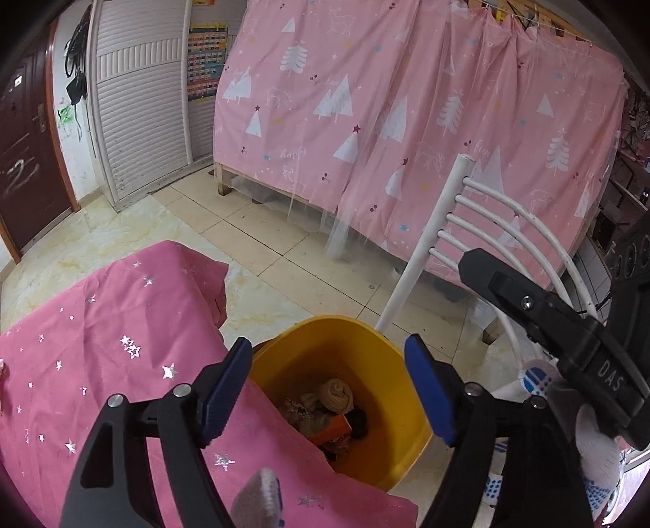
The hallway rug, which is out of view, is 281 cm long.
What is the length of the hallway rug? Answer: The hallway rug is 281 cm long.
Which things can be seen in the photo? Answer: There is a yellow bin, a white chair back, pink fabric with stars, a pink curtain with trees, a brown door, a tiled floor and a black gripper.
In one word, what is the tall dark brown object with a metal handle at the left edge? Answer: Door
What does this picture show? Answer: A robot gripper is held above a yellow bin with a few items in it, in a tiled room with pink patterned fabric, a white metal chair back and a dark door.
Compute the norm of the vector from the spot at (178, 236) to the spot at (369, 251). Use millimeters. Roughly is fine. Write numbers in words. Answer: one thousand one hundred five millimetres
